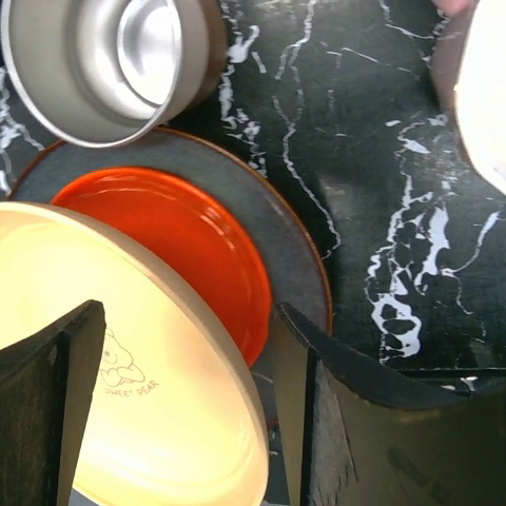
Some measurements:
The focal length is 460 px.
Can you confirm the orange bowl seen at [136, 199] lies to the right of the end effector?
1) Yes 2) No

2

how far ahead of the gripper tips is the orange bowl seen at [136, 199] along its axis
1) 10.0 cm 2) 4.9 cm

1

